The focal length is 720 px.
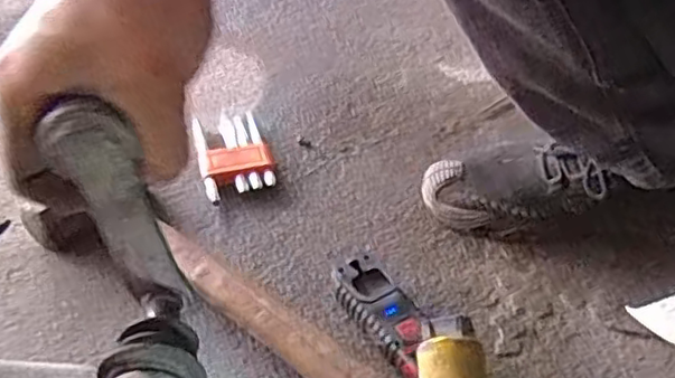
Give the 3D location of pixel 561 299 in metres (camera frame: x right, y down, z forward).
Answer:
(0.176, 0.087, 0.566)

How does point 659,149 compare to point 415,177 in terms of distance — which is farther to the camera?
point 415,177

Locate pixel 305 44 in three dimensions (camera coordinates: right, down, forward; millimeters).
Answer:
(-40, -178, 877)

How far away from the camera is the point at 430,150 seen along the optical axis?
2.348 feet

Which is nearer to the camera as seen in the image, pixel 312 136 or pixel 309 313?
pixel 309 313

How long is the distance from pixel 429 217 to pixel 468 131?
14.0cm

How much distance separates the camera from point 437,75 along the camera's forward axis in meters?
0.822

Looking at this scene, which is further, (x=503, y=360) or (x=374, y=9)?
(x=374, y=9)

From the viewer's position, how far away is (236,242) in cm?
61.2

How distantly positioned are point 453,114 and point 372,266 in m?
0.268

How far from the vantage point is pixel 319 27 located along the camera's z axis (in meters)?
0.904

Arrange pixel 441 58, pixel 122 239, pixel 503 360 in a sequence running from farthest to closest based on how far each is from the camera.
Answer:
pixel 441 58 → pixel 503 360 → pixel 122 239

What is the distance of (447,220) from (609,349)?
6.65 inches

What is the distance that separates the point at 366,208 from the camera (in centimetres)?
64.7

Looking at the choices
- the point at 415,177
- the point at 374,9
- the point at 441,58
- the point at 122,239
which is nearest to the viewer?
the point at 122,239

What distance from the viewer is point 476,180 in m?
0.618

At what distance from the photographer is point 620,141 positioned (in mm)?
530

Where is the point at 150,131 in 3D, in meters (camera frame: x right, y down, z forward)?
(-0.076, -0.023, 0.288)

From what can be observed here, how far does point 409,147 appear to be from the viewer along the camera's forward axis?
719mm

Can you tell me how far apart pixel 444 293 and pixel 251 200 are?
0.640ft

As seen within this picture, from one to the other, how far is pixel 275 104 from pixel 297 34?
0.534 ft

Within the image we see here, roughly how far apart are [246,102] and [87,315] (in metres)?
0.306

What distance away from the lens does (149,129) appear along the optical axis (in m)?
0.288
